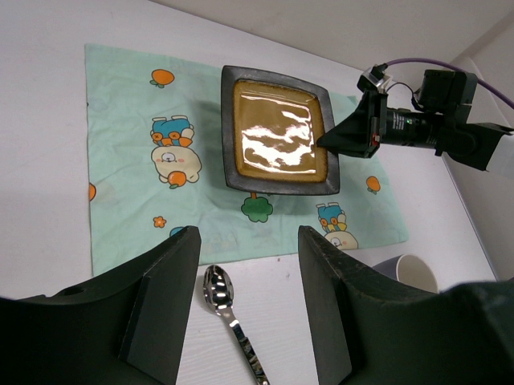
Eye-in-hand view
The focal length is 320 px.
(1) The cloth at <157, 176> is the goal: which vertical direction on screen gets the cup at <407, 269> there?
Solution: Up.
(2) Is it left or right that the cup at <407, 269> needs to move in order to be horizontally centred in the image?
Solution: Left.
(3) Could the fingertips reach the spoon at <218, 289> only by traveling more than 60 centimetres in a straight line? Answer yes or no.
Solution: No.
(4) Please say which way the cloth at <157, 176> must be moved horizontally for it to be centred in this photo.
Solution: Right.
